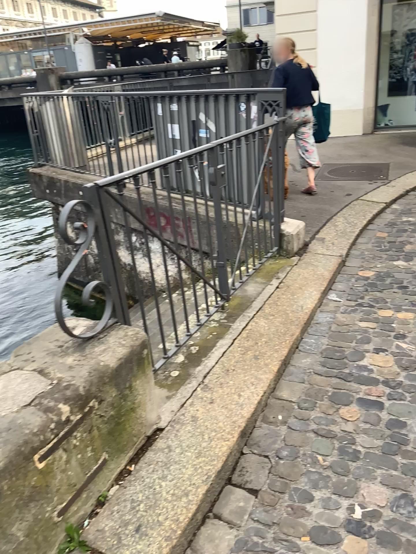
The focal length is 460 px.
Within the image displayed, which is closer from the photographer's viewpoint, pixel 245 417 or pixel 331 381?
pixel 245 417

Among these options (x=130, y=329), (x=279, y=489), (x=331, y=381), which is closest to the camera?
(x=279, y=489)

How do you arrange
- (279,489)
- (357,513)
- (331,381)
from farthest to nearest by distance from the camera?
(331,381) > (279,489) > (357,513)

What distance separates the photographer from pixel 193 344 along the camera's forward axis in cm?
259

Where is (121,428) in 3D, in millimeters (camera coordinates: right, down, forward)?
(-329, 605, 1773)

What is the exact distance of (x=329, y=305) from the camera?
9.71 feet

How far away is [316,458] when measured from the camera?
1.85m

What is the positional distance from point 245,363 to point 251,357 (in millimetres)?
68

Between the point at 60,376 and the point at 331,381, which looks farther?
the point at 331,381

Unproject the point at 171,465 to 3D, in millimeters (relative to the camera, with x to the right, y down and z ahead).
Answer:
(-140, 759, 1802)

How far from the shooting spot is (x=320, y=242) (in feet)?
12.6

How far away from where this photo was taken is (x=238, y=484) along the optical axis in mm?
1774

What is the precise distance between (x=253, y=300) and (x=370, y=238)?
5.13 feet

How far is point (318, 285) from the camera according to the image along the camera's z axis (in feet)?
10.3

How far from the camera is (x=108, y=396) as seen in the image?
5.39 ft

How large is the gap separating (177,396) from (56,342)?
648 millimetres

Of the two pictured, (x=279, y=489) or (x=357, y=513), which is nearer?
(x=357, y=513)

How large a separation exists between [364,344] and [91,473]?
5.20 ft

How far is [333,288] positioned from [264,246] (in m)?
0.83

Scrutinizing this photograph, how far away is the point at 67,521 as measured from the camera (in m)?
1.49

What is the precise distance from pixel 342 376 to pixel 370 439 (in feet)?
1.39

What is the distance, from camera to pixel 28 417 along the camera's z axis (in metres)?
1.43

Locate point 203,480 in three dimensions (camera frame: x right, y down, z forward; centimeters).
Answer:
(-1, 79, 174)
